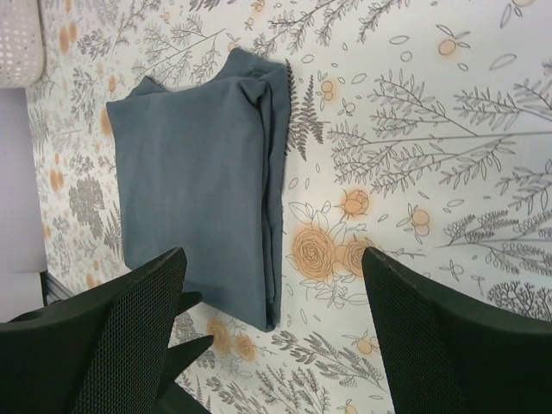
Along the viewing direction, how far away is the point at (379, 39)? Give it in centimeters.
20.8
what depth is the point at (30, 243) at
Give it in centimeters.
76.9
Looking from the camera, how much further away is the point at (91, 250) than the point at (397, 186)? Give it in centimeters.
36.2
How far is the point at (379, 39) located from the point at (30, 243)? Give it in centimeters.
86.1
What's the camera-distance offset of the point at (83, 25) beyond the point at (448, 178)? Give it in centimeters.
27.6
